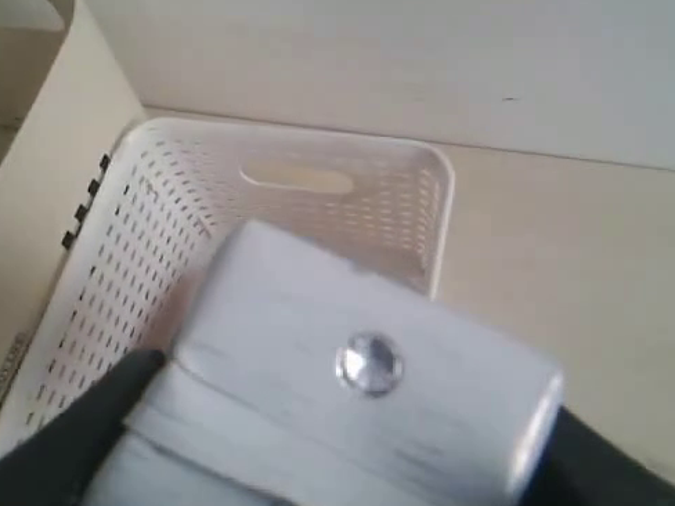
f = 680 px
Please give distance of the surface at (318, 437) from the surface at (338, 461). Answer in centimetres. About 0.3 cm
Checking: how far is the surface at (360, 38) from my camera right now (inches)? About 12.2 in
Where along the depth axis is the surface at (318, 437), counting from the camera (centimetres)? About 8.0 cm
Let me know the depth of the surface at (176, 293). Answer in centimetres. About 35.3 cm
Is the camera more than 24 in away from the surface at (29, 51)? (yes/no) No
